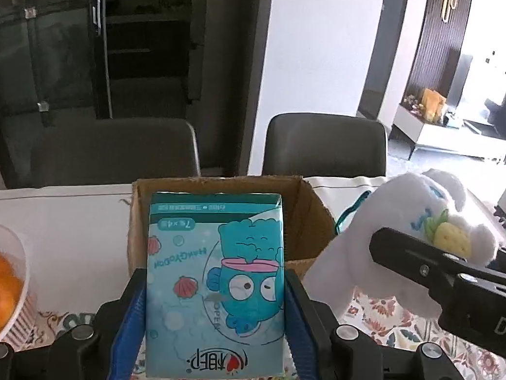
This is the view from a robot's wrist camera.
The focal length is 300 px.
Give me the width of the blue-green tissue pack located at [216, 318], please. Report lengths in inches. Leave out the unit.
1.9

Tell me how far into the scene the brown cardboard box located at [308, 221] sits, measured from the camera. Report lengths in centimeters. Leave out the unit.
39.8

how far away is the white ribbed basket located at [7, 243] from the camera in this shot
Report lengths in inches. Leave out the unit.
15.6

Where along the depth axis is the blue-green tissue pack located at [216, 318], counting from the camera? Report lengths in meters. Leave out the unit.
0.099

